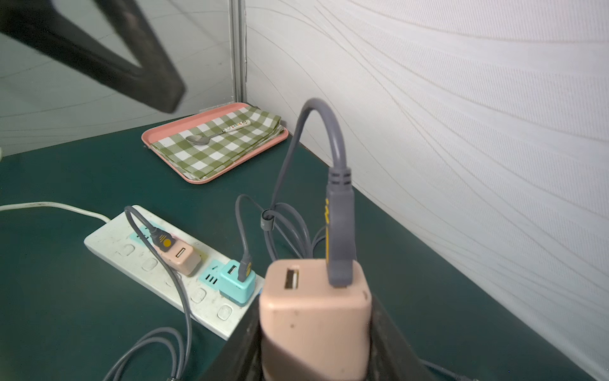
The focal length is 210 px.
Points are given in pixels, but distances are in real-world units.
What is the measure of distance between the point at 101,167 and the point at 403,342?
0.59m

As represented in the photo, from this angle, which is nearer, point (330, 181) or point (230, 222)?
point (330, 181)

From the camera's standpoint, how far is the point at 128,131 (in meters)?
0.52

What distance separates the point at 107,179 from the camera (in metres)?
0.41

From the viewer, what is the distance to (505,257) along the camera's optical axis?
40.4 cm

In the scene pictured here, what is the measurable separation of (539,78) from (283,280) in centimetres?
43.5

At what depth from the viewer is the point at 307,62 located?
1.868ft

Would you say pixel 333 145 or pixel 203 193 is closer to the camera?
pixel 333 145

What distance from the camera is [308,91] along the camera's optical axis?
0.61 metres

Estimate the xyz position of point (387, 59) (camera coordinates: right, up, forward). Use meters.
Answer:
(0.154, 0.243, 0.440)

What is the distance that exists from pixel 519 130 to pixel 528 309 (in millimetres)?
318

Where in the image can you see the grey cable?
(340, 231)

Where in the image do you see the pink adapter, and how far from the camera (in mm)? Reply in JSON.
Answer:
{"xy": [313, 316], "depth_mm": 73}

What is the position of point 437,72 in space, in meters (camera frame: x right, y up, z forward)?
(0.225, 0.191, 0.386)

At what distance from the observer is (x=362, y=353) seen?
7.6 cm

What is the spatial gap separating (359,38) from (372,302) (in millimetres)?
512

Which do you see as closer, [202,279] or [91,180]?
[202,279]

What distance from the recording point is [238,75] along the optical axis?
0.70 m

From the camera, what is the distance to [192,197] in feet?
1.42
